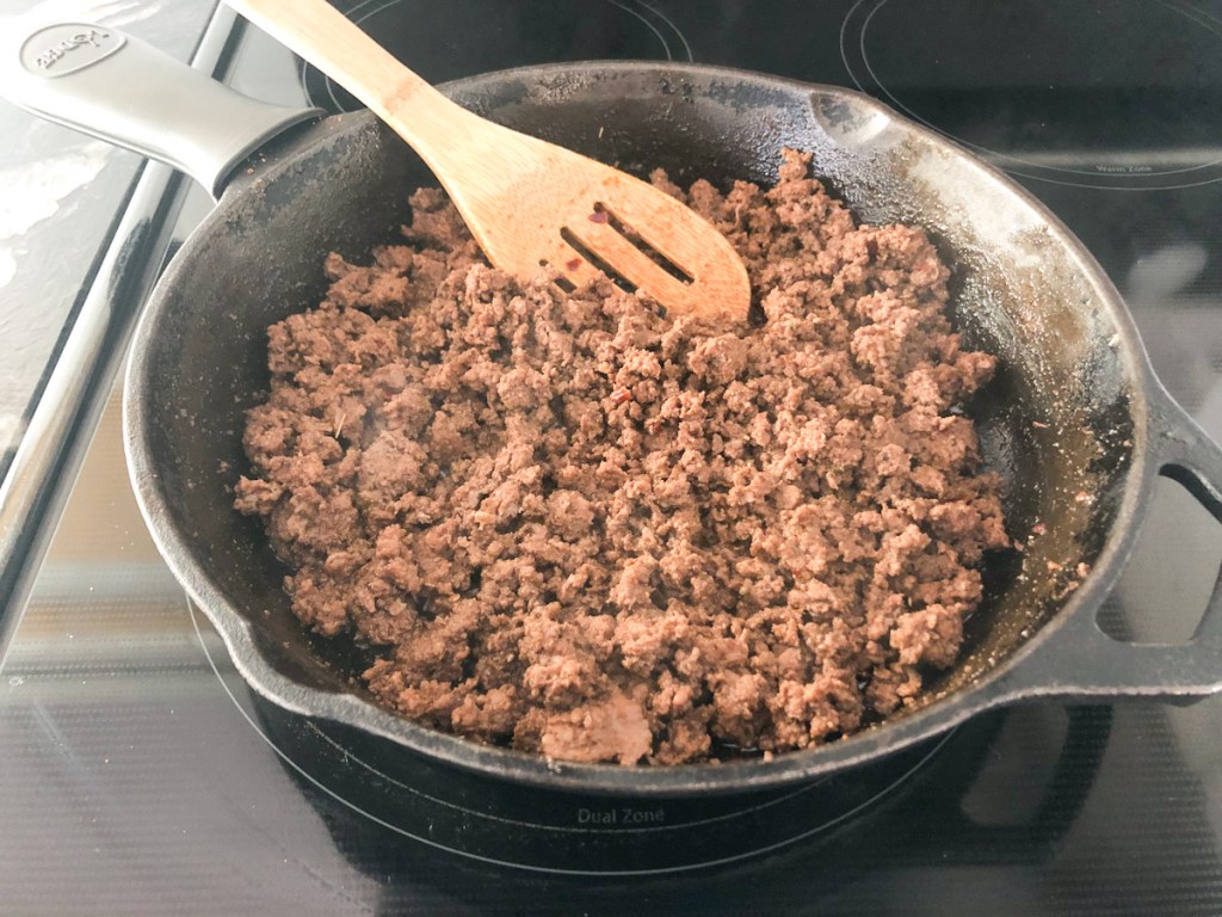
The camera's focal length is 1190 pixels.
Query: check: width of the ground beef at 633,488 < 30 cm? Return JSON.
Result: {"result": true}
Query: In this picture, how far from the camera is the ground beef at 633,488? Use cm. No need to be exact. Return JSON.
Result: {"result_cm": 34}
